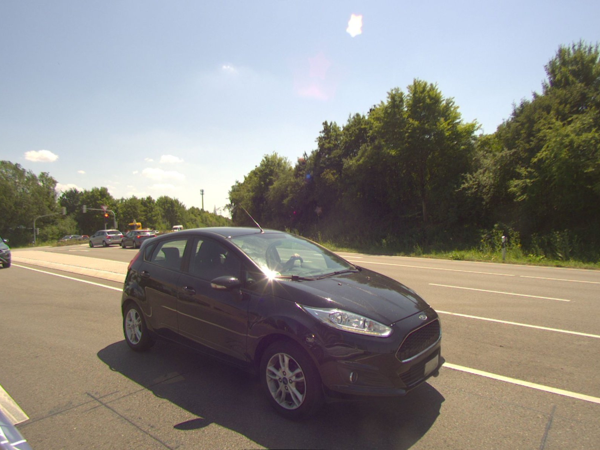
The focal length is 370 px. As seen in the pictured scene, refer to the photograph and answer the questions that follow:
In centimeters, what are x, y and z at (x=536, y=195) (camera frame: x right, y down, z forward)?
(1202, -147, 1955)

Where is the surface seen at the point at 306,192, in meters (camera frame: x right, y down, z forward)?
(0.65, -3.15, 37.81)

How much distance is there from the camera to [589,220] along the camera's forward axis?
1915 centimetres

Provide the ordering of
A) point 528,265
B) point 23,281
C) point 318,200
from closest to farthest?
point 23,281
point 528,265
point 318,200

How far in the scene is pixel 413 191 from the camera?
2838 cm

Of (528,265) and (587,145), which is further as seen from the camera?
(587,145)

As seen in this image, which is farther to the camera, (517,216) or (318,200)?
(318,200)

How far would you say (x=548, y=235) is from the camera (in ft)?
64.8

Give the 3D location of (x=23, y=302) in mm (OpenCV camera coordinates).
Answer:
(-6110, 1657, 8033)

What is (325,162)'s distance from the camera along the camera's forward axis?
33.5 m

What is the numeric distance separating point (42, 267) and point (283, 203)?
91.2 feet

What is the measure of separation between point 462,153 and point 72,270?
23.2 meters

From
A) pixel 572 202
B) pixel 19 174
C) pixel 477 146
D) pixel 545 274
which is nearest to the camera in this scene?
pixel 545 274

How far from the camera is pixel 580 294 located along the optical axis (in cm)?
866

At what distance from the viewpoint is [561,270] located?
14171mm

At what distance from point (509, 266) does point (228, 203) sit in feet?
160

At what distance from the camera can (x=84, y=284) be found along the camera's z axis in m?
10.6

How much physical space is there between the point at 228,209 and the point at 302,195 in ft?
82.7

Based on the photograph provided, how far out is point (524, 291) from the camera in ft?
29.6

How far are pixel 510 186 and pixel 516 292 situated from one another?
1567 centimetres

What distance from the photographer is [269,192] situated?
46.7 m

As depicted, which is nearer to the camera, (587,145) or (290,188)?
(587,145)

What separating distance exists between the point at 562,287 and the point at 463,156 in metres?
15.6
